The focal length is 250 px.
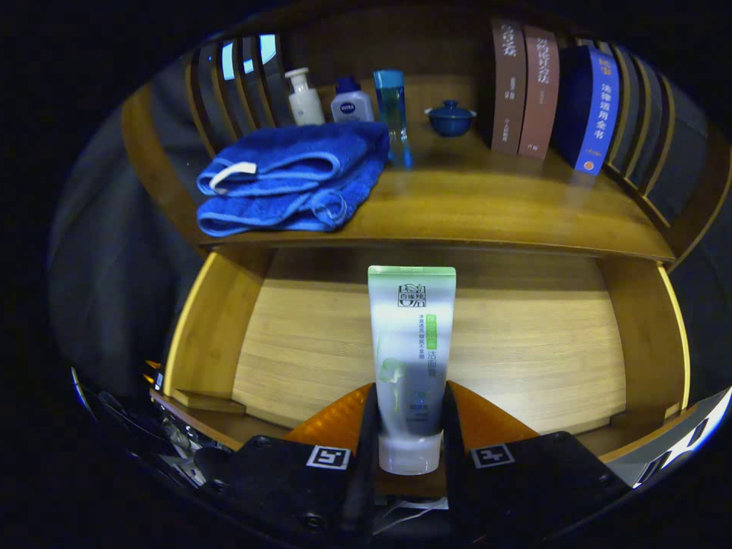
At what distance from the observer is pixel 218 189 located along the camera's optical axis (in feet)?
0.637

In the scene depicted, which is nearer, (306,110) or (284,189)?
(284,189)

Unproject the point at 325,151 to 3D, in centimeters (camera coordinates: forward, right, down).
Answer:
(17.6, -3.7, -11.2)

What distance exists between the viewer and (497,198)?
0.193m

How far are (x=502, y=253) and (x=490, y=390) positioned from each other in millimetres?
194

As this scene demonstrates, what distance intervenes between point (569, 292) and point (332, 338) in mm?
294

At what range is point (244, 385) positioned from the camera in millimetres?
258

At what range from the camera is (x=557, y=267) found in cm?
25.2

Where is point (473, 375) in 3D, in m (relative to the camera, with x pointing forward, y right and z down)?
(0.213, 0.104, 0.116)

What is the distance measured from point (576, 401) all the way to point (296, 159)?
382 mm

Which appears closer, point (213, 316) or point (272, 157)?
point (272, 157)

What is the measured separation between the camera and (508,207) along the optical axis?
184 millimetres

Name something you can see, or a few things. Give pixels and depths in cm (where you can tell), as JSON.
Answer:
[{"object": "tube", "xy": [409, 358], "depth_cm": 11.1}, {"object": "counter", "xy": [497, 206], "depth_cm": 18.7}, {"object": "blue lid", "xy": [348, 85]}, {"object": "open drawer", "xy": [528, 343], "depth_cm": 21.4}, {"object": "clear blue bottle", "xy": [391, 115]}, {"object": "small lidded blue pot", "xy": [450, 117], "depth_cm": 25.8}]

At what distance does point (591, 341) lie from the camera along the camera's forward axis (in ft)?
0.613

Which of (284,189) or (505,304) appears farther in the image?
(505,304)

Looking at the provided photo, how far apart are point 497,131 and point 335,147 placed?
20.8 centimetres

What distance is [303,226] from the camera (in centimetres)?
20.4

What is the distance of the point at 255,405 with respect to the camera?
24.1cm
